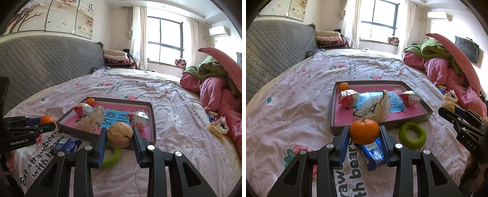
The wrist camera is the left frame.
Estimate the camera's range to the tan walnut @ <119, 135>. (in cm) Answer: 9.9 centimetres
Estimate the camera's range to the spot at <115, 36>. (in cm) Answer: 227.7 centimetres
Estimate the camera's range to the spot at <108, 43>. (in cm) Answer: 231.3 centimetres
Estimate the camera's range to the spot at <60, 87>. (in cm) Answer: 63.9 centimetres
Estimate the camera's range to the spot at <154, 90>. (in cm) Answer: 62.3 centimetres
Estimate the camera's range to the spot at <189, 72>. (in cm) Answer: 70.9 centimetres
